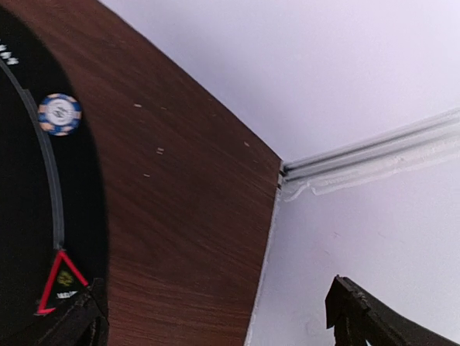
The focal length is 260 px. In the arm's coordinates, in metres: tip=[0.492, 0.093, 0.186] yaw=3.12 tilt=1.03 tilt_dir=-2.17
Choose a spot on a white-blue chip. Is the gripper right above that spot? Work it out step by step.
White-blue chip: pixel (60, 111)
Spot straight below the gripper: (94, 270)
Error right in the image ≈ -0.059 m
Error up in the image ≈ 0.141 m
Image right, in the arm's axes = (cos(yaw), sin(yaw)) = (cos(3.12), sin(3.12)) = (-1.000, 0.022)
Image up, in the arm's axes = (-sin(yaw), cos(yaw)) = (-0.022, -1.000)
Move = error right · image right + error up · image up = -0.059 · (-1.000, 0.022) + 0.141 · (-0.022, -1.000) = (0.056, -0.142) m
Target = tip + move = (0.492, 0.093) + (0.056, -0.142) = (0.548, -0.049) m
Length of the move = √(0.056² + (-0.142)²) = 0.153 m
Lined up (within 0.02 m)? 0.153 ≥ 0.02, so no
